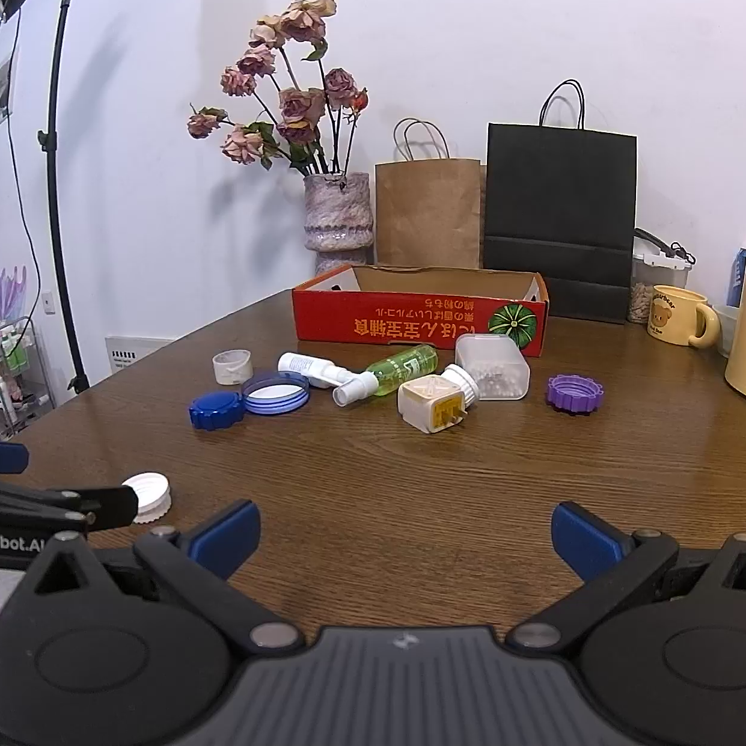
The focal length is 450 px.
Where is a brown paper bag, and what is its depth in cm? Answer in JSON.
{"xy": [428, 201], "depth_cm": 75.7}
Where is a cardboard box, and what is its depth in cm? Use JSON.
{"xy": [374, 305], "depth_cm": 54.9}
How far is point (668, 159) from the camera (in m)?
0.65
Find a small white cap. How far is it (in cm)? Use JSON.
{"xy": [364, 383], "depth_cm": 40.9}
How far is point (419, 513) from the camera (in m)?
0.28
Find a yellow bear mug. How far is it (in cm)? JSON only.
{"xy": [681, 318], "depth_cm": 58.6}
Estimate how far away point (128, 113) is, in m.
0.88
